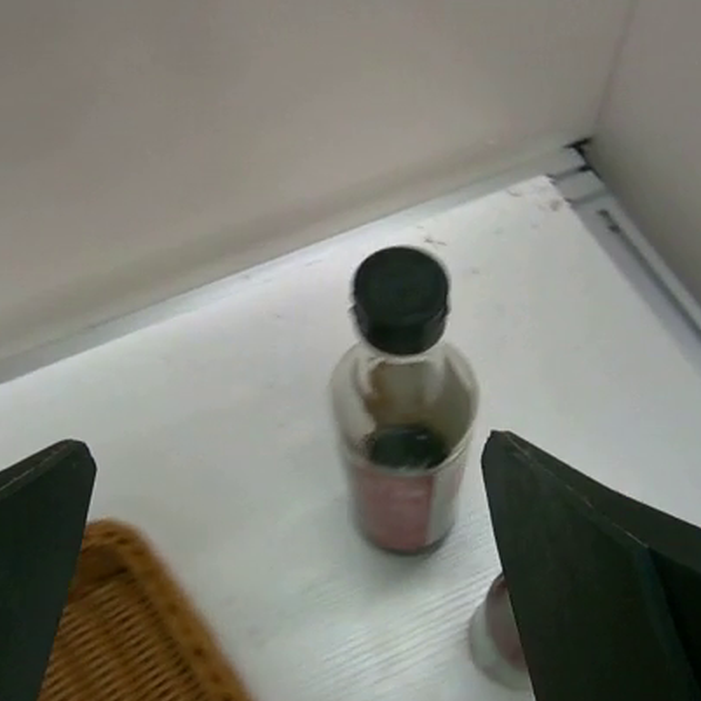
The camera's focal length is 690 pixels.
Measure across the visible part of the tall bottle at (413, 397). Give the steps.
Physical size ≈ 6.2 cm
Edge pixels: (334, 414), (477, 385)
Apparent size = √((477 − 334)² + (414 − 385)²) = 146 px
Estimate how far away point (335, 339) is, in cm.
49.9
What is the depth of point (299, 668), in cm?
39.5
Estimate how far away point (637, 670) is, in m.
0.079
